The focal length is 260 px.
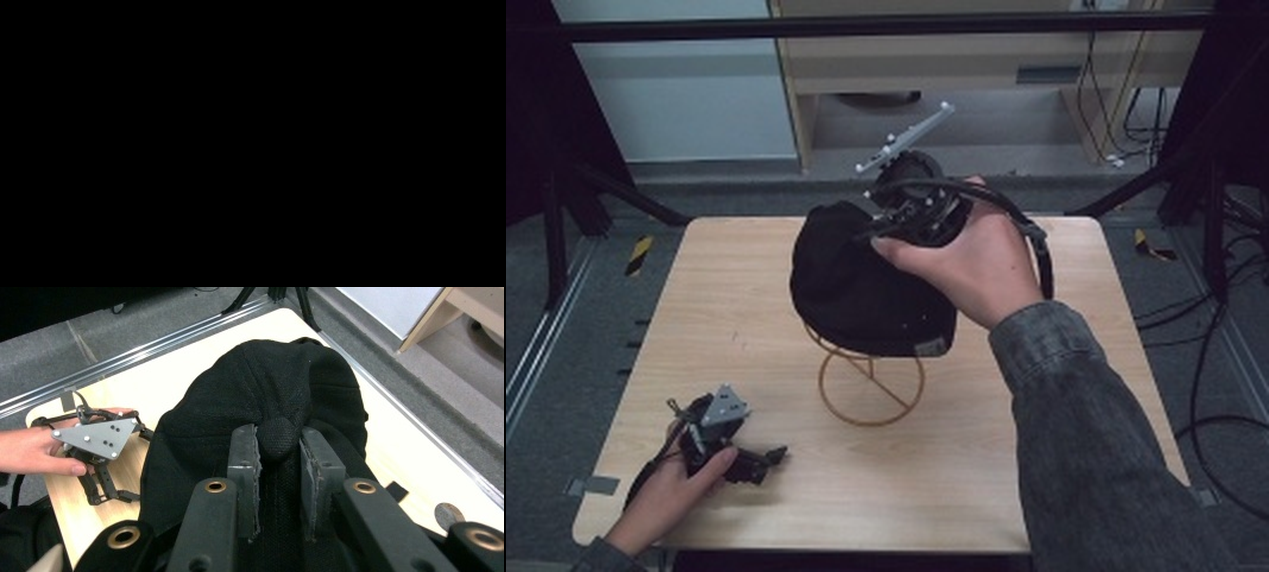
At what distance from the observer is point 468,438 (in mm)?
1197

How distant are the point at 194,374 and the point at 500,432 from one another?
4.803ft

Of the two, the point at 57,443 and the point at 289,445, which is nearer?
the point at 289,445

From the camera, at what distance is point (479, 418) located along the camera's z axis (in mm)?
1246

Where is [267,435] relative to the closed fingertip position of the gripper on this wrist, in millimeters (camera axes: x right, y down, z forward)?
(-3, -4, -16)

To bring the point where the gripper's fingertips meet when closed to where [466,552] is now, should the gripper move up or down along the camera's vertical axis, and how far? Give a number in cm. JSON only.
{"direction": "down", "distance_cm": 1.9}

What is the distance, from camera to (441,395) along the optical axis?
1.301 meters

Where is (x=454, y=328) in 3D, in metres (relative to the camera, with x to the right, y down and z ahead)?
(1.229, -0.606, 1.550)

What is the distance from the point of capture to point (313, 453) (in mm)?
84

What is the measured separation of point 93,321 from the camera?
145.6 centimetres

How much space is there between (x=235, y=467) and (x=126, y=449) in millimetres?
416

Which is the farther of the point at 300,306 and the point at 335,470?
the point at 300,306

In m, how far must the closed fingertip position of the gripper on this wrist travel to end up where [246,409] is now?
0.019

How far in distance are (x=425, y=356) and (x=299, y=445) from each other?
1.689 meters

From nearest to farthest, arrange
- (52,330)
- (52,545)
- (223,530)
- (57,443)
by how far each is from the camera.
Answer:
(223,530) → (57,443) → (52,545) → (52,330)

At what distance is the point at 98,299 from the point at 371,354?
146.3cm

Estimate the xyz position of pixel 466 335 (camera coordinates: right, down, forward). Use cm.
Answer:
(128.5, -56.4, 153.3)

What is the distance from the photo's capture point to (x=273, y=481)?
0.095m

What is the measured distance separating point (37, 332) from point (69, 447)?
1.520 m

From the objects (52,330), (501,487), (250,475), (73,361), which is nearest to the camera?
(250,475)

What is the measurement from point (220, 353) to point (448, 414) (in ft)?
4.109

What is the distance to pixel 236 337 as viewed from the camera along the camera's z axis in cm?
58.1

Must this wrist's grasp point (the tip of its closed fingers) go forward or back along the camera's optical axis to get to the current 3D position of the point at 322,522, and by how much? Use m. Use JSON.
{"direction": "back", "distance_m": 0.030}

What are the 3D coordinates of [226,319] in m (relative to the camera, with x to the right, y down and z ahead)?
(-0.140, -0.613, 1.441)

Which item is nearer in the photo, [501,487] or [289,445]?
[289,445]

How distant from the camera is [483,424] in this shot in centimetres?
122.9

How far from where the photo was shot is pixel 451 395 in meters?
1.304
